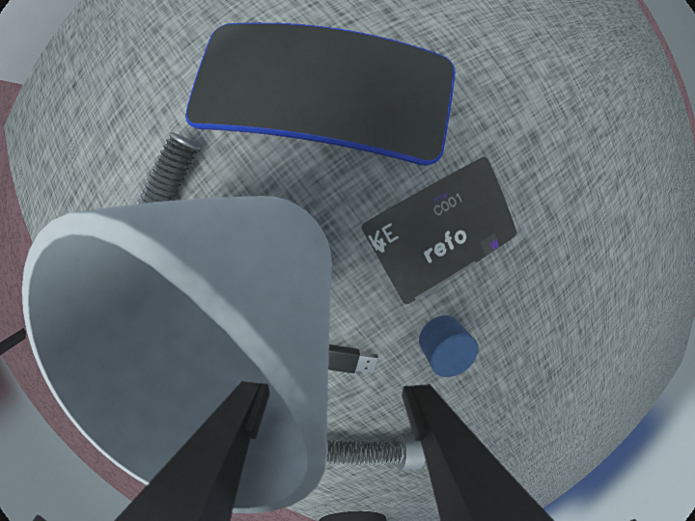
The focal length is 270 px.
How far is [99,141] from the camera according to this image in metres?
0.114

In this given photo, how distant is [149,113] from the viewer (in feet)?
0.376

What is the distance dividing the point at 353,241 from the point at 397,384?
103 mm

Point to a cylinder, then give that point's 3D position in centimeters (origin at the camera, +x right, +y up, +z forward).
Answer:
[448, 346], at (5.4, -4.6, 13.0)

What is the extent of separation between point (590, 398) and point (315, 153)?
0.404 metres

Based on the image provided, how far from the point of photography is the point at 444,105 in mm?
117

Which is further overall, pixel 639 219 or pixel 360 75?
pixel 639 219

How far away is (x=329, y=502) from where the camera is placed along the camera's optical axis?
20.9 cm

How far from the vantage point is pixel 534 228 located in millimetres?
144

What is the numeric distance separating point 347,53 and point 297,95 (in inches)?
1.39

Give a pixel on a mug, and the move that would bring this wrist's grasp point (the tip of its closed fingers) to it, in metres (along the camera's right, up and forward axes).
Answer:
(172, 346), offset (-0.067, 0.005, 0.014)

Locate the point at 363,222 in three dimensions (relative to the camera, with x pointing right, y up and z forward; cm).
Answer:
(0.8, 2.0, 13.9)

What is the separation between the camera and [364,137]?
0.120 m

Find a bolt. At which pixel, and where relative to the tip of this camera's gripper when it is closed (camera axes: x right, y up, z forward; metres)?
(378, 452), offset (0.026, -0.101, 0.085)

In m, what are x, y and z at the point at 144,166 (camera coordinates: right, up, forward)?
(-0.125, 0.058, 0.123)

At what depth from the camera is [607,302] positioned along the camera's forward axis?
0.542 ft

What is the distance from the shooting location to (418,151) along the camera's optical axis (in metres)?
0.123

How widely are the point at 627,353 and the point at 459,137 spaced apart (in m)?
0.366

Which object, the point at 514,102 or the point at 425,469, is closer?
the point at 514,102

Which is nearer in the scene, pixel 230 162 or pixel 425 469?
pixel 230 162

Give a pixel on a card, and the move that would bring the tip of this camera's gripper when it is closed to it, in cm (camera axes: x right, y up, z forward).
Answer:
(441, 230), offset (5.6, 5.7, 6.7)

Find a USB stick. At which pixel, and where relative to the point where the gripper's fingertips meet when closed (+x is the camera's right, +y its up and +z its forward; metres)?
(350,360), offset (0.006, -0.020, 0.077)

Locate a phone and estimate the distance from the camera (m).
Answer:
(324, 89), 0.113 m
